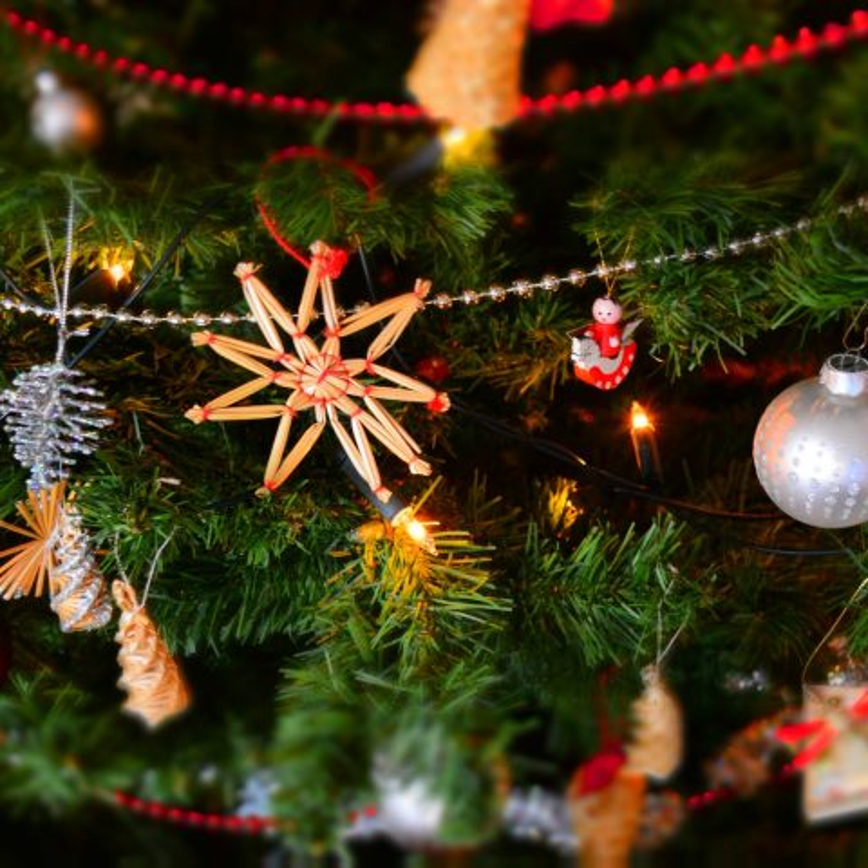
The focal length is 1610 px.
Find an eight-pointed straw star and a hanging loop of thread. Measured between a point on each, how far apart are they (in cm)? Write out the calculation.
Eight-pointed straw star: at (322, 375), depth ≈ 61.4 cm
Hanging loop of thread: at (273, 226), depth ≈ 60.8 cm
Offset across the image ≈ 5.9 cm
Depth offset = 61.4 − 60.8 = 0.6 cm
Distance = √(offset across the image² + depth offset²) = √(5.9² + 0.6²) = 5.9 cm
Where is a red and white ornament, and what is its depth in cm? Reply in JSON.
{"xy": [604, 346], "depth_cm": 62.9}
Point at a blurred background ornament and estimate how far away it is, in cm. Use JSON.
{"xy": [655, 729], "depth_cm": 57.0}
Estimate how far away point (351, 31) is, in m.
0.596
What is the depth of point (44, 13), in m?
0.614
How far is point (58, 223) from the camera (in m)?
0.610
